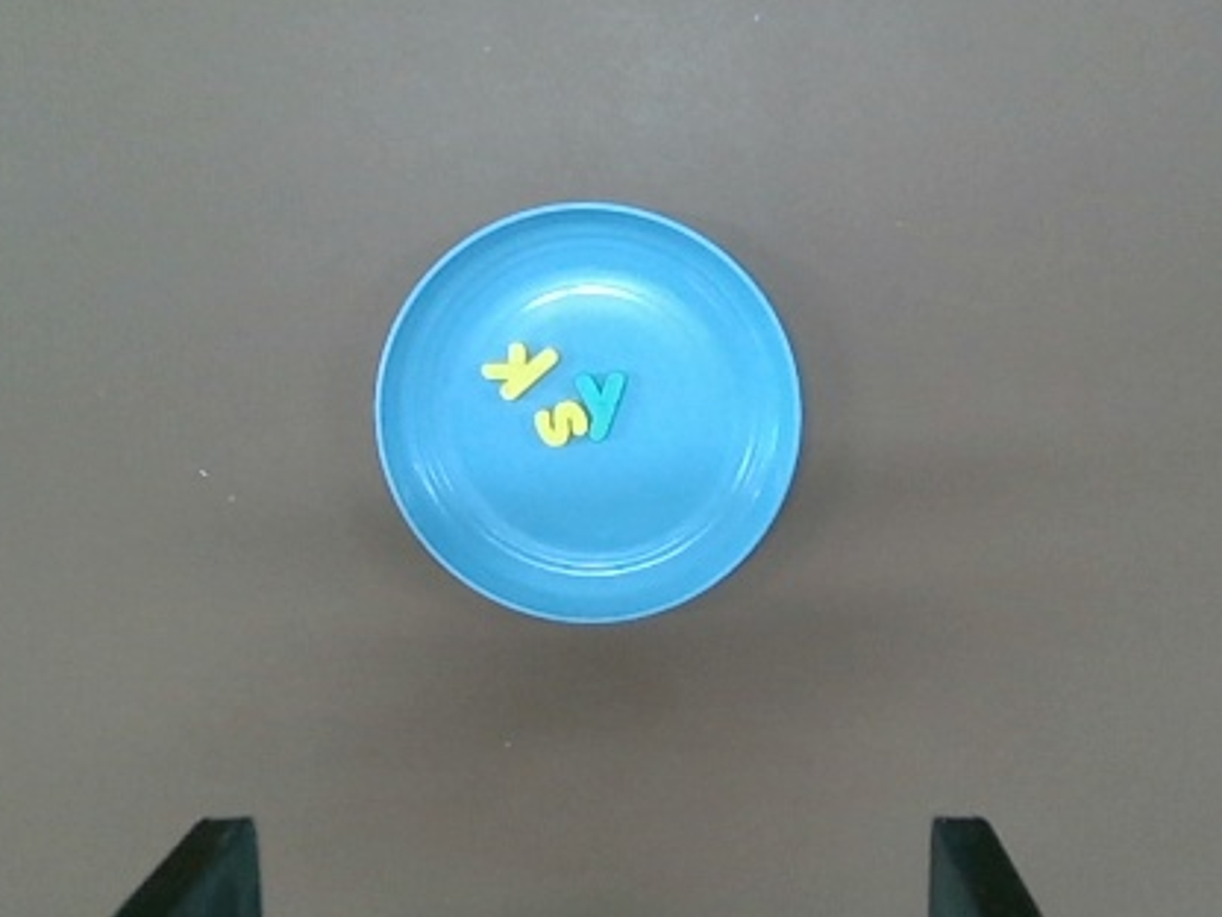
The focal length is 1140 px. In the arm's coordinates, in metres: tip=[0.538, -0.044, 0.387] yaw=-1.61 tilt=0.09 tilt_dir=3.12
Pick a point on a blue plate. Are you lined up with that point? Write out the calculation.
Blue plate: pixel (586, 398)
Spot straight below the gripper: (647, 397)
Offset right in the image ≈ -0.029 m
Offset up in the image ≈ 0.000 m
Image right, in the arm's axes = (cos(yaw), sin(yaw)) = (cos(-1.61), sin(-1.61)) = (-0.039, -0.999)
Image up, in the arm's axes = (-sin(yaw), cos(yaw)) = (0.999, -0.039)
Move = offset right × image right + offset up × image up = -0.029 × (-0.039, -0.999) + 0.000 × (0.999, -0.039) = (0.001, 0.029) m
Goal = tip + move = (0.538, -0.044) + (0.001, 0.029) = (0.539, -0.015) m
Distance to move = √(0.001² + 0.029²) = 0.029 m
Lined up (within 0.02 m)? 0.029 ≥ 0.02, so no
